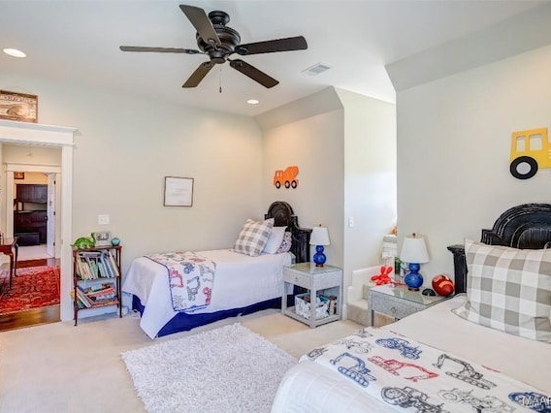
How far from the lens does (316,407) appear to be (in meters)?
1.29

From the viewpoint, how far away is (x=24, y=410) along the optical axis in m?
2.15

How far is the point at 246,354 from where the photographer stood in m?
2.94

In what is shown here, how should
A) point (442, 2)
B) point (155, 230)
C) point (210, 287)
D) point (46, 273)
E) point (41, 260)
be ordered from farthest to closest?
point (41, 260), point (46, 273), point (155, 230), point (210, 287), point (442, 2)

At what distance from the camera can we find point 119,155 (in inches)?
163

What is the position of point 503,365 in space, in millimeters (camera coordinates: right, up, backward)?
(1080, -750, -1546)

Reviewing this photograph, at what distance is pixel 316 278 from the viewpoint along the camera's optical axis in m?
3.71

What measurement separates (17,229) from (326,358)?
1158 cm

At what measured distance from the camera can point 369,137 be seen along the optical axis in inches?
165

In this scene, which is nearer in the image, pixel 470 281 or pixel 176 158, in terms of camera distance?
pixel 470 281

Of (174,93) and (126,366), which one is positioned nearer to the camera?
(126,366)

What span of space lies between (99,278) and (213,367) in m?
2.06

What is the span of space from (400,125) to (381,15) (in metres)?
1.22

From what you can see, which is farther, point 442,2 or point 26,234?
point 26,234

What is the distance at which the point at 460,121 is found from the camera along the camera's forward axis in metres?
2.82

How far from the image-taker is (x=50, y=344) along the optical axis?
10.3 ft

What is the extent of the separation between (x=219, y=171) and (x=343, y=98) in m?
2.09

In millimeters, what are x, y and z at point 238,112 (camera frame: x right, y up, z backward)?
(-574, 1435, -4994)

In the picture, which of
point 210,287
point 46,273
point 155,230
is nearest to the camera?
point 210,287

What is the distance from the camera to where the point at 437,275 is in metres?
2.98

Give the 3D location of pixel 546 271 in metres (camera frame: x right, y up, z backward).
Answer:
(1.55, -0.38, -1.87)

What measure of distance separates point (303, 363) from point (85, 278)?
3248 mm

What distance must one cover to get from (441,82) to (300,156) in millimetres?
2053
